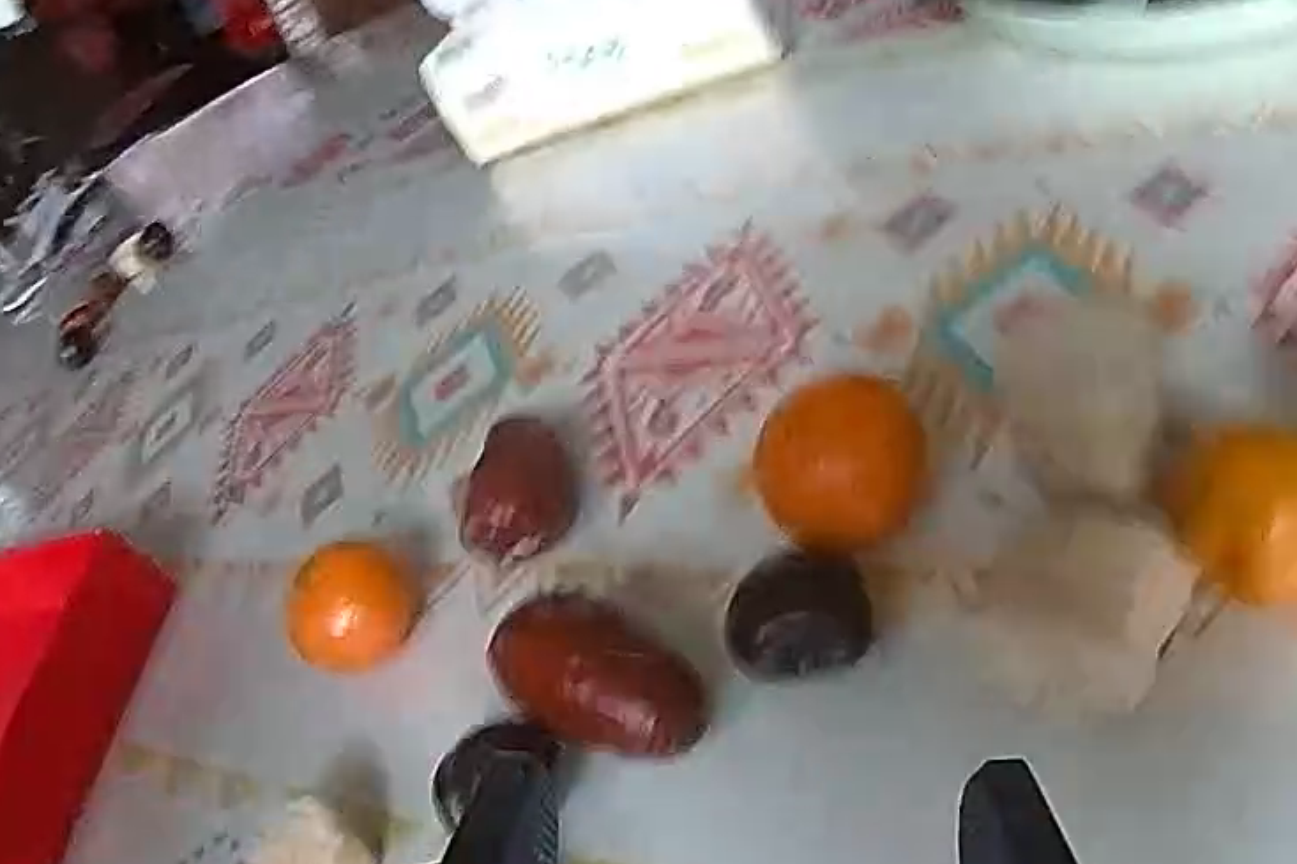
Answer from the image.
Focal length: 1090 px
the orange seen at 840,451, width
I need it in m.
0.03 meters

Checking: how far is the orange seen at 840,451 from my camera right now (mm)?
205 millimeters

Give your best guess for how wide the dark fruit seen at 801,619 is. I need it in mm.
27 millimeters

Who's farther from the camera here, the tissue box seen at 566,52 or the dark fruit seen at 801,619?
The tissue box

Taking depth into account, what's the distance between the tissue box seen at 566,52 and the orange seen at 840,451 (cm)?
25 centimeters

